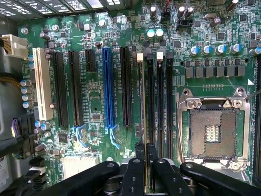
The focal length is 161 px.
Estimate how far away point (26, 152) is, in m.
0.20
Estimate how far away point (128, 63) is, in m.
0.18
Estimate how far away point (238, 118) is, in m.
0.17
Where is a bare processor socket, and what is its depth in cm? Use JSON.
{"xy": [212, 132], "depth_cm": 17.9}
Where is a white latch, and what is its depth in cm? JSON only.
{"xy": [140, 56], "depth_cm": 16.4}
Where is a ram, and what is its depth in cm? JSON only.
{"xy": [143, 102], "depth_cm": 18.3}
